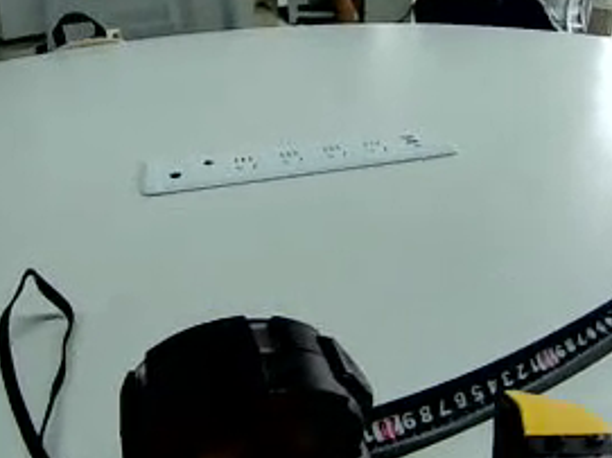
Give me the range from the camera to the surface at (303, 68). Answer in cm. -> approx. 66.4 cm
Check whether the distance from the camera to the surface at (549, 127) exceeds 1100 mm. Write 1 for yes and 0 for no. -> 0
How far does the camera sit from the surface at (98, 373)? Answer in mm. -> approx. 223 mm
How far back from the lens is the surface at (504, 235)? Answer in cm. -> approx. 33.6 cm
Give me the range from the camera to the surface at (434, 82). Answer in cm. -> approx. 63.7 cm
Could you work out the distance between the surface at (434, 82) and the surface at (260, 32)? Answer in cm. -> approx. 40.1 cm
